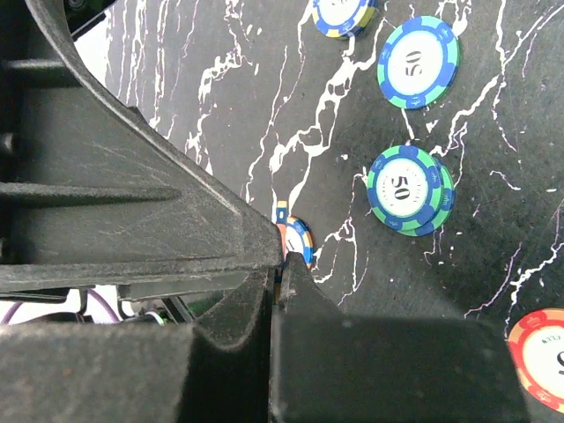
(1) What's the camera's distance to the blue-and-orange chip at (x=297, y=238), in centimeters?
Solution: The blue-and-orange chip at (x=297, y=238) sits about 24.1 centimeters away.
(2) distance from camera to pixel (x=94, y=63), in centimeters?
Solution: 51.2 centimeters, roughly.
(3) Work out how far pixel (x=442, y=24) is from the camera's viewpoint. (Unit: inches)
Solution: 6.3 inches or so.
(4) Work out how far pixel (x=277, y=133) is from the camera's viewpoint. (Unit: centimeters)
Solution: That's 25.0 centimeters.
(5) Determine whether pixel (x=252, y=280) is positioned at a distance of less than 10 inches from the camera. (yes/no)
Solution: Yes.
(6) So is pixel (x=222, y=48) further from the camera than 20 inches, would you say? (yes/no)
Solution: No.
